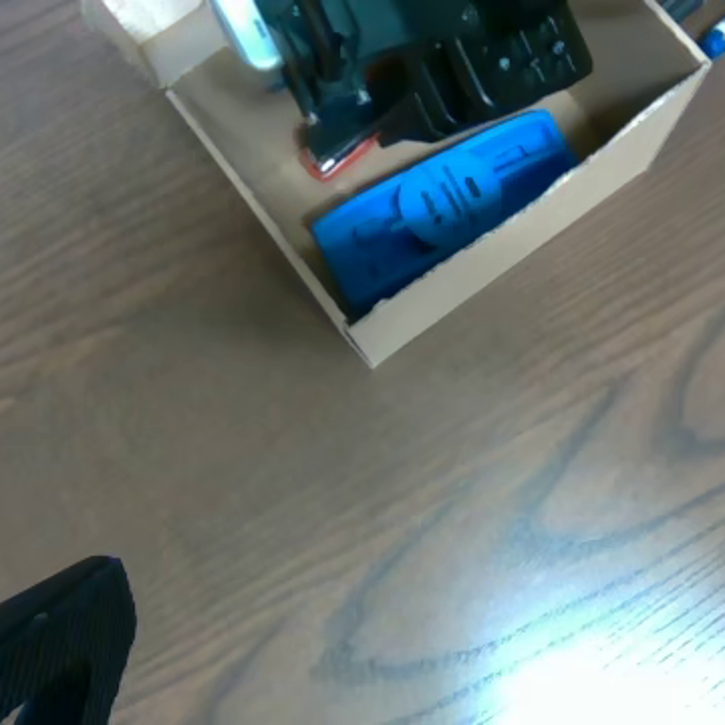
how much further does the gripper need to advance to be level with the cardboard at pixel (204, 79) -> 25 centimetres in the pointing direction.
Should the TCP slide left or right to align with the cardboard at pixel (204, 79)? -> Confirmed: left.
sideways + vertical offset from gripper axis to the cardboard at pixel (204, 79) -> It's 10 centimetres left and 6 centimetres up.
